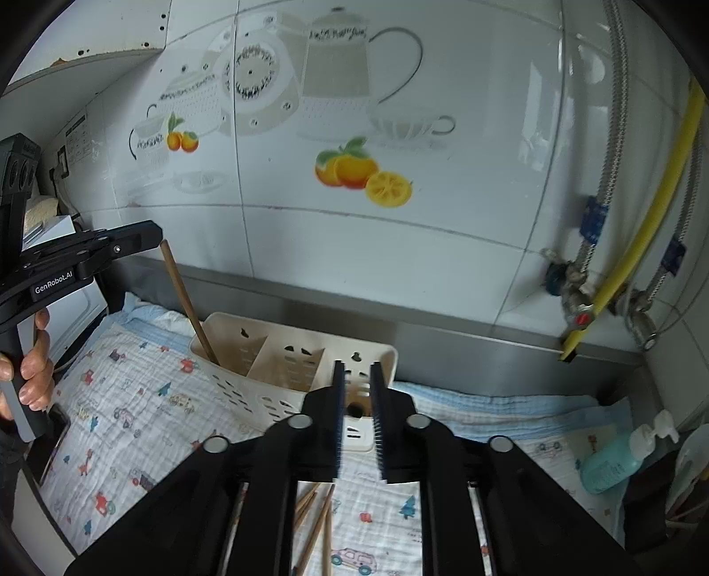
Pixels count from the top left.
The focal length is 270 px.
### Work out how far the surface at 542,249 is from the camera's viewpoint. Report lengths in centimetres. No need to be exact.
about 24 centimetres

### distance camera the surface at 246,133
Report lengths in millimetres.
about 241 millimetres

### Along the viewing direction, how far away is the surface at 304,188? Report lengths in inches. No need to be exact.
about 11 inches

